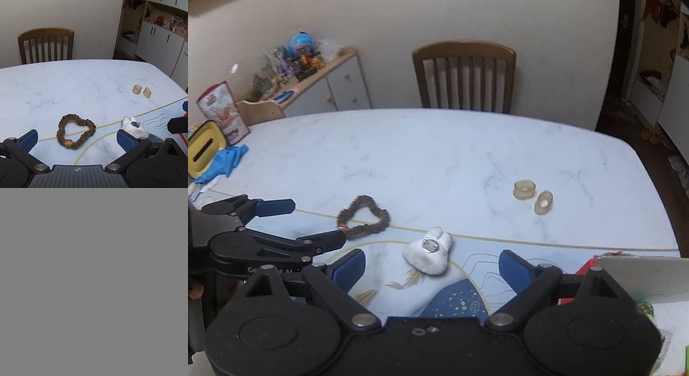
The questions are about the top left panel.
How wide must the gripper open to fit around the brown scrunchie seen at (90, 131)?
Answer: About 6.1 cm, judging by the image.
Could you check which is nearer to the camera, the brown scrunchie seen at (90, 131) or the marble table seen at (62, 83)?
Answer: The brown scrunchie is closer to the camera.
